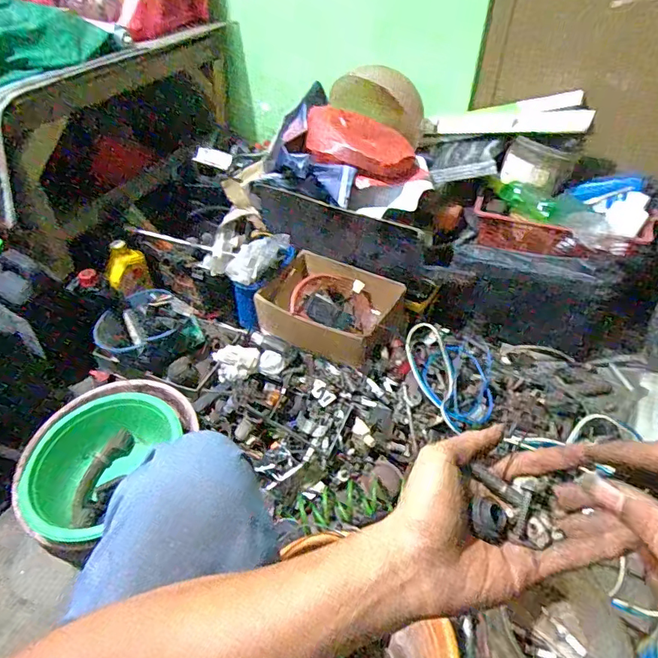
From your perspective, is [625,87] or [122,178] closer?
[625,87]

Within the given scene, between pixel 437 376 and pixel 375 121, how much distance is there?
1.858ft

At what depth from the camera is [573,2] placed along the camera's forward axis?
0.97 metres

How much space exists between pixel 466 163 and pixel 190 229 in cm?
76.9

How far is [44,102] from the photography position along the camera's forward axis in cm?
85.6

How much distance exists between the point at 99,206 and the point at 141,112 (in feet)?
0.87

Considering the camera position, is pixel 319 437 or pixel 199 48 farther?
pixel 199 48

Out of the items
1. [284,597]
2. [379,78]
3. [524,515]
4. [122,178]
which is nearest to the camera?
[284,597]

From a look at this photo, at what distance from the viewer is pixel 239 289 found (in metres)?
1.04

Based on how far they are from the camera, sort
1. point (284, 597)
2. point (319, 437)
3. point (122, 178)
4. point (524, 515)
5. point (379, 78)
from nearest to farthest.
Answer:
1. point (284, 597)
2. point (524, 515)
3. point (319, 437)
4. point (379, 78)
5. point (122, 178)

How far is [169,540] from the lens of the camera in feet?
1.13

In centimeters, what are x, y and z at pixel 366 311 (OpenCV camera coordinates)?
(8.1, -4.1, 107.0)

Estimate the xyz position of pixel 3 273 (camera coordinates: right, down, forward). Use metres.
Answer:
(-0.706, -0.120, 0.945)

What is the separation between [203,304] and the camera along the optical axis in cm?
115.6

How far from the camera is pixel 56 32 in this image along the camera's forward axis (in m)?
0.88

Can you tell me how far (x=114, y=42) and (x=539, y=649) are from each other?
1.37 m

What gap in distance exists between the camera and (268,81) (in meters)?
1.33

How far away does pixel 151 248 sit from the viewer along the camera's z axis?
1229 millimetres

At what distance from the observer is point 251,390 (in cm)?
91.8

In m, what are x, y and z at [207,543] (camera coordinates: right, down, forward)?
(-0.092, 0.158, 0.349)

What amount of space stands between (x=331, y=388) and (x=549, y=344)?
0.53 metres

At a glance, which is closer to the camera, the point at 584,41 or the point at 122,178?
the point at 584,41

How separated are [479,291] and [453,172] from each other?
27.8 centimetres
